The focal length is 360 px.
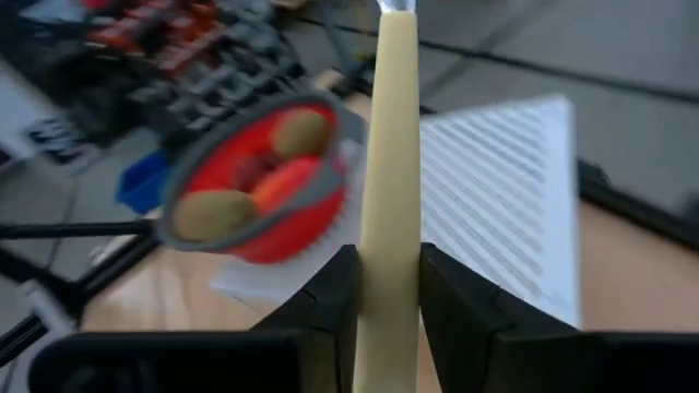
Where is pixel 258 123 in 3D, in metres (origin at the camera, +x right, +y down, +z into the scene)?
(-0.105, -0.086, 0.401)

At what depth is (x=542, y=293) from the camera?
21.5 centimetres

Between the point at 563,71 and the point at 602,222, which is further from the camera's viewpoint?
the point at 563,71

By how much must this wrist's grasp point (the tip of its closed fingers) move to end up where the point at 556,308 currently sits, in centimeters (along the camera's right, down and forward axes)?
(11.0, 4.5, 9.7)

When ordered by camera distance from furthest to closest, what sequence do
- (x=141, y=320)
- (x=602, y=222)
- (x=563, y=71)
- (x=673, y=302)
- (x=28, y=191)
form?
(x=28, y=191), (x=563, y=71), (x=141, y=320), (x=602, y=222), (x=673, y=302)

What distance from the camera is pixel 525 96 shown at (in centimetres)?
185.8

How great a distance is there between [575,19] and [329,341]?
270.3cm

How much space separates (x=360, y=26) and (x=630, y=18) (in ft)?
7.803

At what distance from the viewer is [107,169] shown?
4.001 meters

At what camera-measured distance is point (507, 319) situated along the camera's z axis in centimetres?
6.1

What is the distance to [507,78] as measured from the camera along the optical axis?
6.675 feet

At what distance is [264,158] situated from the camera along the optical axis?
35.6 centimetres

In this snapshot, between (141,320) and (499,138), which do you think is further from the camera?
(141,320)

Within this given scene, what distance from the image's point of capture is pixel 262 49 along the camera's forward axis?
7.465 feet

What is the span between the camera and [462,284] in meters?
0.075

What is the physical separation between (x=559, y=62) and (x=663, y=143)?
786mm

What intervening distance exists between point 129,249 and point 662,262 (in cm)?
87.3

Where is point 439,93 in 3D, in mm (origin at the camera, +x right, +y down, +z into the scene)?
(560, -674, 2234)

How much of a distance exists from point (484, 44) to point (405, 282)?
2.676 meters

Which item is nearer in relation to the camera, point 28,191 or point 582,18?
point 582,18

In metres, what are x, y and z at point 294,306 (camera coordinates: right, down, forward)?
(-0.011, 0.020, 0.067)

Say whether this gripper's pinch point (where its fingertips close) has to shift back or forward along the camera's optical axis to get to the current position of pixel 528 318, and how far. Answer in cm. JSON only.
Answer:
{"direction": "back", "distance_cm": 4.8}

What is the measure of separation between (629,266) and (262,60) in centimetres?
237.4

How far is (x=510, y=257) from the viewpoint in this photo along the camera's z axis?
0.240 meters

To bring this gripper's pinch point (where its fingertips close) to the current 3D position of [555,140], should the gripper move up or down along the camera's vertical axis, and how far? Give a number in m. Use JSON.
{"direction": "up", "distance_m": 0.067}

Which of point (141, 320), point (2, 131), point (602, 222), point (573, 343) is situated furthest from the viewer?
point (2, 131)

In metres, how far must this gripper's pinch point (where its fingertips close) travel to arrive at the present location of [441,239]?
0.176
